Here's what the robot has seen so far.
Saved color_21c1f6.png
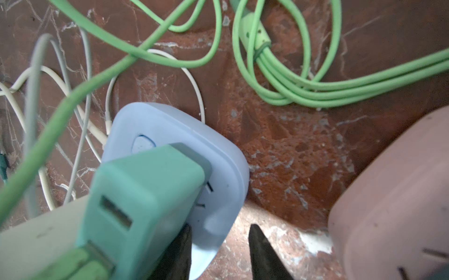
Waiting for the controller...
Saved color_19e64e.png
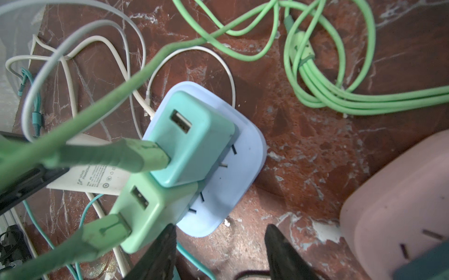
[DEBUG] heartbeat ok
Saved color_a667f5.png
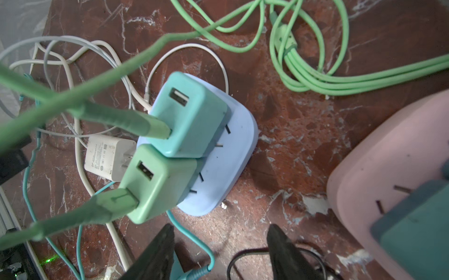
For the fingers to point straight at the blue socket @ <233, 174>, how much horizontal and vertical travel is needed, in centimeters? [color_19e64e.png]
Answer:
Right 1.2 centimeters / up 1.8 centimeters.
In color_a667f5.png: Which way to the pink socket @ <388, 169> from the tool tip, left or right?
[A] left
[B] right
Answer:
B
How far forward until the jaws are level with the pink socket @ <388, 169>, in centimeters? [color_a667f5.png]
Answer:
0.7 centimeters.
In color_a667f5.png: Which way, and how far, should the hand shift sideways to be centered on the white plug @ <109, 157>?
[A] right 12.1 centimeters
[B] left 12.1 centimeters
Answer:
B
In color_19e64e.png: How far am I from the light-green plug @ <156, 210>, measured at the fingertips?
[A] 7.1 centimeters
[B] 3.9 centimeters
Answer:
B
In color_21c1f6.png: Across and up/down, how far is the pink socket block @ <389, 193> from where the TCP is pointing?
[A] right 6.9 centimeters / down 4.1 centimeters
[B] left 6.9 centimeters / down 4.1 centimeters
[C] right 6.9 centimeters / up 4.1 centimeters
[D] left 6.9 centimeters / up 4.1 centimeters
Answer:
C
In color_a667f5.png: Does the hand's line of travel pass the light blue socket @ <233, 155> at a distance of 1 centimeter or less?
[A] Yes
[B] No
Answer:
B
